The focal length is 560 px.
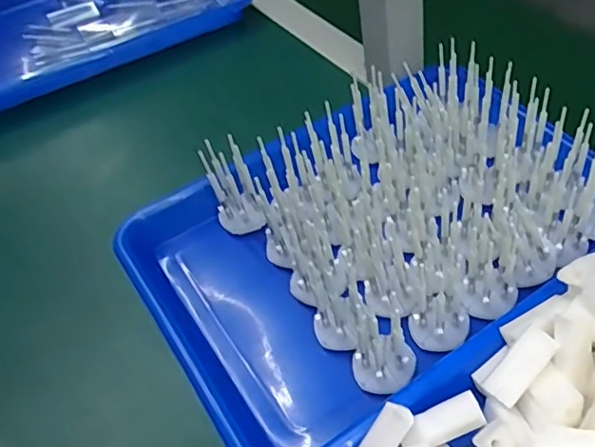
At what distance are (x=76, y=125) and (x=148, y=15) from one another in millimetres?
160

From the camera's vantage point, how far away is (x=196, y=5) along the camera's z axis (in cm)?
70.1

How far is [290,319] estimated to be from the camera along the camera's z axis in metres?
0.38

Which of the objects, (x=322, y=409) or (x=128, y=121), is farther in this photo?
(x=128, y=121)

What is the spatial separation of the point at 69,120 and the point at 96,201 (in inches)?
3.32

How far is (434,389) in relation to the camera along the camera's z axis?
0.988 feet

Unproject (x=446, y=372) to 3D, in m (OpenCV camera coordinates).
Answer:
(0.085, 0.085, 0.304)

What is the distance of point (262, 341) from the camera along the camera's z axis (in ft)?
1.23

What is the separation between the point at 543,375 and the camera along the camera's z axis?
0.29 m

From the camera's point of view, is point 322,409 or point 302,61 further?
point 302,61

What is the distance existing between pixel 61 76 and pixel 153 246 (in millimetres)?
276

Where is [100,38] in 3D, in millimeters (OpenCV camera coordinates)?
(-211, -200, 692)

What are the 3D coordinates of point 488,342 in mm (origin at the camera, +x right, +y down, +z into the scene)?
(112, 70, 310)

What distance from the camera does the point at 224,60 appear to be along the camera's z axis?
65.6 cm

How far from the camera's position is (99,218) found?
0.62 meters

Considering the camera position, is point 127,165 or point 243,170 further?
point 127,165

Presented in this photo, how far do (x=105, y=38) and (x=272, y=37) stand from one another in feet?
0.60

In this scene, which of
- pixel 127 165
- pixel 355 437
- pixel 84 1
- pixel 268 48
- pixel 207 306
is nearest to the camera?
pixel 355 437

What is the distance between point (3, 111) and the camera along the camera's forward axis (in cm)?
64.0

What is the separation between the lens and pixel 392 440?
27.4 centimetres

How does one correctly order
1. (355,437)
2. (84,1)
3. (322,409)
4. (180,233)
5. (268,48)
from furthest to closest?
(84,1), (268,48), (180,233), (322,409), (355,437)

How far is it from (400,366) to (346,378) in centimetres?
3.6

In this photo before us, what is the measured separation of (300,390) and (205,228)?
16.3 centimetres
